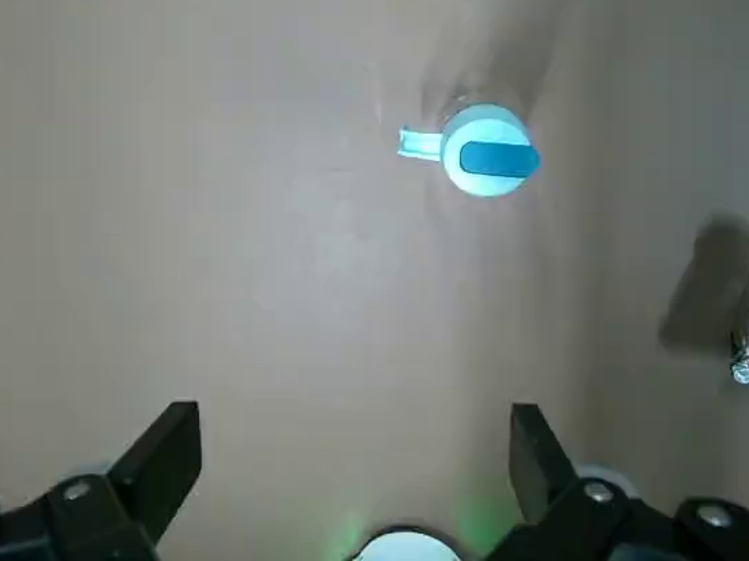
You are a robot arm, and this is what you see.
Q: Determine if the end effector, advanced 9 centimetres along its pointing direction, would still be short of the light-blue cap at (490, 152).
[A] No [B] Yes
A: B
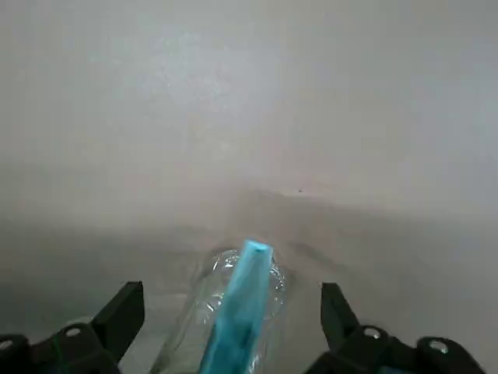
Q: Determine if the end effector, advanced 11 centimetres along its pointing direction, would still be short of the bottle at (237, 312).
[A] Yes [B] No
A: B
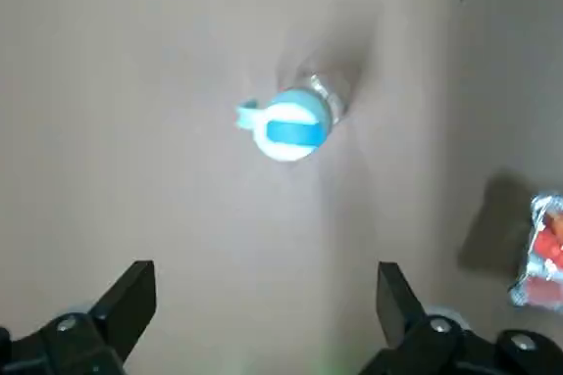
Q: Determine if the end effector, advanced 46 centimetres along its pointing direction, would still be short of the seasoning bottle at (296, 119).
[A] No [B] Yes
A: A
